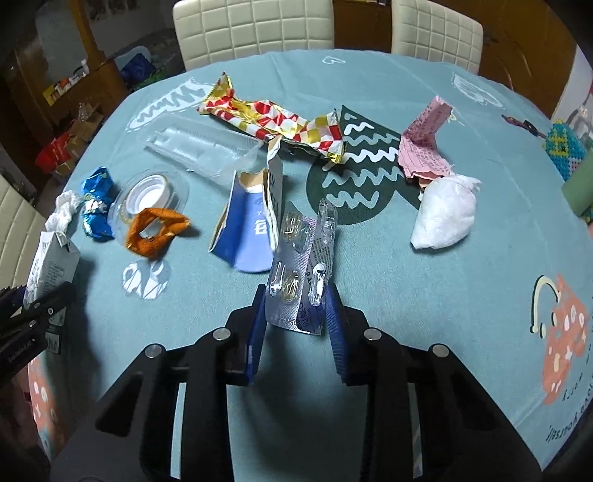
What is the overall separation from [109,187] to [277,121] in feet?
0.618

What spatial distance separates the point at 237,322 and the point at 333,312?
0.134ft

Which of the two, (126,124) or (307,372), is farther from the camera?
(126,124)

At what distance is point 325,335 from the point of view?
123 millimetres

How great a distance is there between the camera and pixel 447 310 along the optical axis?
4.80 inches

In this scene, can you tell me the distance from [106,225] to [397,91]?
0.400 m

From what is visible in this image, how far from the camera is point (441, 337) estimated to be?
4.48 inches

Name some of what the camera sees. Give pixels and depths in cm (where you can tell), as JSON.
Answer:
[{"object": "red-gold wrapper", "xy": [274, 119], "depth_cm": 20.7}, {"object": "clear plastic tray", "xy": [200, 148]}, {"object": "torn blue carton", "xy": [248, 223], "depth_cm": 15.4}, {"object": "crumpled pill blister pack", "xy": [302, 267], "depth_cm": 12.4}, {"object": "white wad", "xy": [445, 215], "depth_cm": 13.2}, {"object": "teal tablecloth", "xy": [426, 297], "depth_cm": 12.8}]

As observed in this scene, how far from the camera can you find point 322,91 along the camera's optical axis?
0.254m

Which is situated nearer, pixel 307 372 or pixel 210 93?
pixel 307 372

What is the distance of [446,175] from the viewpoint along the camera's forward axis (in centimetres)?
15.5

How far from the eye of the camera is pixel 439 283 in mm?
131

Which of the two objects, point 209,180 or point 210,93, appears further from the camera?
point 210,93

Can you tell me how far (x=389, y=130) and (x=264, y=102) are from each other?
0.449ft

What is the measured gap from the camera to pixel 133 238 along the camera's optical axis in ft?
0.438

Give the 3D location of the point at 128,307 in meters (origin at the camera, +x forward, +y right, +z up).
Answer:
(0.133, -0.127, -0.053)

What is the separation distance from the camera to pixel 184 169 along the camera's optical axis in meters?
0.197

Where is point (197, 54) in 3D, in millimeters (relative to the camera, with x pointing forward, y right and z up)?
(399, -250, 467)
